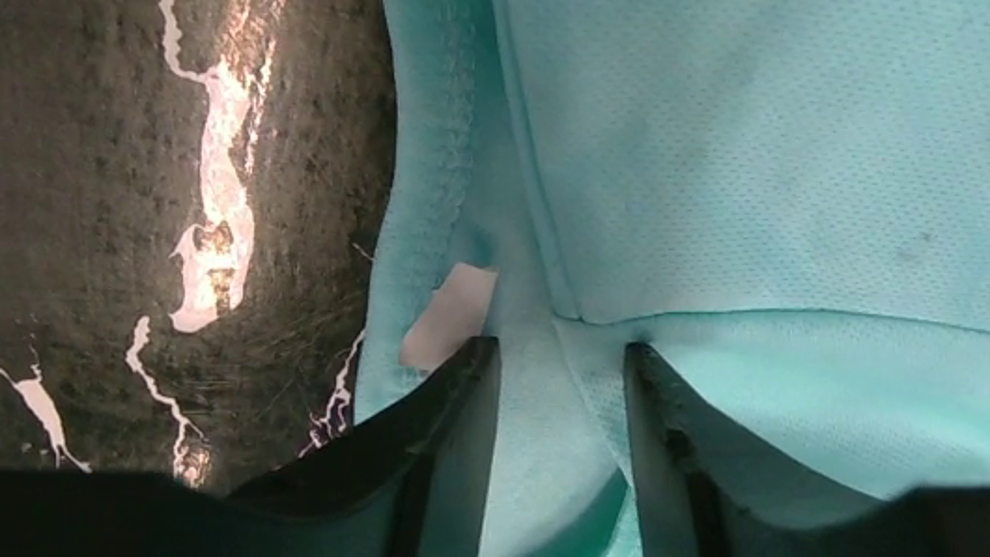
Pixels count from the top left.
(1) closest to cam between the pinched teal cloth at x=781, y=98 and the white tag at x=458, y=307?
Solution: the pinched teal cloth
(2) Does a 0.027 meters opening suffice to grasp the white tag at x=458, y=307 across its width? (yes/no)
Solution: yes
